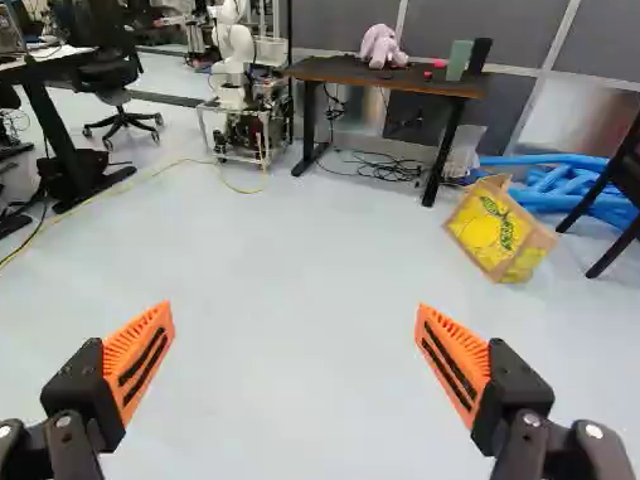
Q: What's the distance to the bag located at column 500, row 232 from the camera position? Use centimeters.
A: 131.4 cm or so.
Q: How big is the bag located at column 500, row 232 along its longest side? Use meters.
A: About 0.453 m, I think.
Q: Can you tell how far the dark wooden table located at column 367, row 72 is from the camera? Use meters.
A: Approximately 1.604 m.
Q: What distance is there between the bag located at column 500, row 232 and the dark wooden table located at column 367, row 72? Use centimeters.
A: 105.4 cm or so.
